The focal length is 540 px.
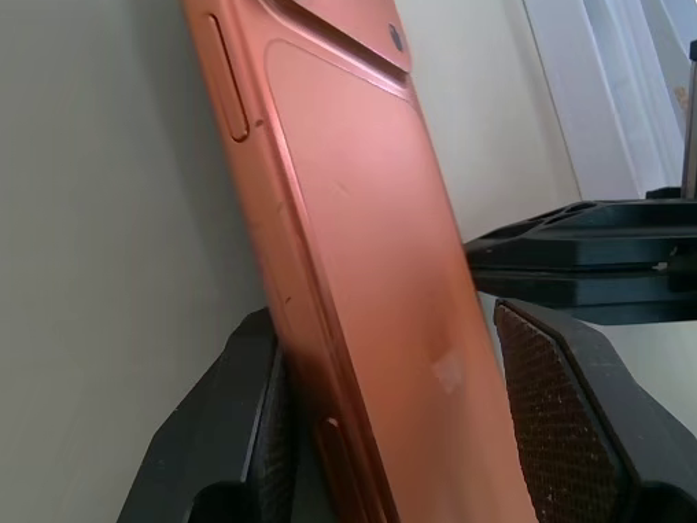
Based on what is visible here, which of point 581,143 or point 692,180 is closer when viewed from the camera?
point 692,180

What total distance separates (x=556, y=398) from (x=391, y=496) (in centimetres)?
2.7

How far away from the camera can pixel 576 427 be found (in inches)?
2.61

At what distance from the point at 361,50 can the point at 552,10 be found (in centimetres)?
14.7

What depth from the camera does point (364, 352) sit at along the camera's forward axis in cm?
8.0

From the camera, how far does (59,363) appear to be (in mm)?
74

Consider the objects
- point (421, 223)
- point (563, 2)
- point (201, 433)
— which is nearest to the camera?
point (201, 433)

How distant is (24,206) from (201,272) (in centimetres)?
2.6

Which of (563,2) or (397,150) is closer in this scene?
(397,150)

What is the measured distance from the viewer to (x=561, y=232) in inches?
5.40

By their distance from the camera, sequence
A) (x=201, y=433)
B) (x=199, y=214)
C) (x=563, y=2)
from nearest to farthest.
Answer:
(x=201, y=433) → (x=199, y=214) → (x=563, y=2)

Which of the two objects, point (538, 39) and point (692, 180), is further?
point (538, 39)

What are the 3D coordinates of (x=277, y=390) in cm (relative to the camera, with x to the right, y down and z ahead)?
(-0.9, 1.7, 7.1)

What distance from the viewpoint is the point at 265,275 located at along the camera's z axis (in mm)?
78

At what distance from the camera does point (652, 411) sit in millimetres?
64

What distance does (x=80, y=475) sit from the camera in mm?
72

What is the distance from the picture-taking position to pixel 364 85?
12.3 centimetres

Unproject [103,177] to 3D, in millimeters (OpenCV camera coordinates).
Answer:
(-37, -13, 82)

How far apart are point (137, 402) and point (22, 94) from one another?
0.048 metres

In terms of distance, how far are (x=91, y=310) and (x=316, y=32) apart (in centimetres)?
6.7

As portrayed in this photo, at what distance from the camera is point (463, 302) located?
5.54 inches

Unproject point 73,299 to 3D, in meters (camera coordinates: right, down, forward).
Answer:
(-0.039, 0.006, 0.077)

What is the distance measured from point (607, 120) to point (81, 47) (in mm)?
205
